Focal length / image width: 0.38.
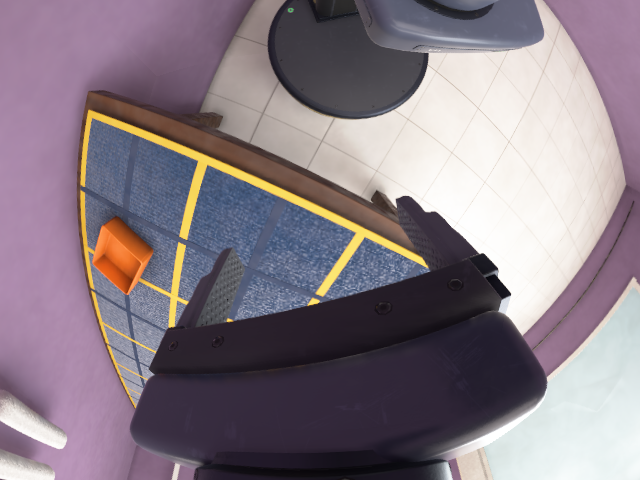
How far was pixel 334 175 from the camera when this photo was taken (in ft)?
3.69

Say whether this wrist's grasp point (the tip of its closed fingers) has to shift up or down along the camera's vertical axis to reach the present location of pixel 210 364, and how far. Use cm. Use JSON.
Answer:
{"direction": "down", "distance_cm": 3.8}

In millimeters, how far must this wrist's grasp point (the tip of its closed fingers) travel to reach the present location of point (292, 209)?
244

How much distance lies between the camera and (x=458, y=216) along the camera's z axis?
48.85 inches

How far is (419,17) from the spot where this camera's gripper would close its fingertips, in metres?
0.26

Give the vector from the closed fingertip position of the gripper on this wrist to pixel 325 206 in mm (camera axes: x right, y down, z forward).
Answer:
(13, -53, 245)

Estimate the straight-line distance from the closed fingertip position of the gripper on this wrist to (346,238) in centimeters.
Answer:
27.0

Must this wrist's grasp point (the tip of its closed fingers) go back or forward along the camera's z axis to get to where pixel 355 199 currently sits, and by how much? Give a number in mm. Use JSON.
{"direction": "forward", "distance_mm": 249}

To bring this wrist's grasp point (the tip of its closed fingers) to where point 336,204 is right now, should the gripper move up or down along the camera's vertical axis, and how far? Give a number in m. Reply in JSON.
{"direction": "up", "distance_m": 0.057}

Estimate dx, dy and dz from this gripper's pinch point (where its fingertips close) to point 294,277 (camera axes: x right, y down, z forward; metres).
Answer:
(-0.046, 0.075, 0.305)

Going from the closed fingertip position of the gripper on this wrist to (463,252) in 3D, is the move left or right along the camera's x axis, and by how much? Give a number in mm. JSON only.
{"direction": "right", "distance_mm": 59}

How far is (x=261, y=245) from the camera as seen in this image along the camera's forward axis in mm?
424

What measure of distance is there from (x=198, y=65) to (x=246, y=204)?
0.77 meters

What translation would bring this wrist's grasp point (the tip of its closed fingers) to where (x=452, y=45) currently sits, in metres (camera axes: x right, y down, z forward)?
(0.161, -0.228, 0.034)

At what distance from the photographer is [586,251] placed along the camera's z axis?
1445mm

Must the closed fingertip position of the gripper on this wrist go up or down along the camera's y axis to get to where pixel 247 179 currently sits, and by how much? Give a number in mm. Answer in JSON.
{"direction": "up", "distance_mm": 93}

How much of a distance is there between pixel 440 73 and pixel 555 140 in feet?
3.31

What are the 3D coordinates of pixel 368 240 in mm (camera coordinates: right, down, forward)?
(86, 1, 424)

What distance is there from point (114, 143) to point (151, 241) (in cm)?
21.3

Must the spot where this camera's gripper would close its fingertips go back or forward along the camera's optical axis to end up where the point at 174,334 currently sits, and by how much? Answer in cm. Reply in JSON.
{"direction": "back", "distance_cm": 8.2}
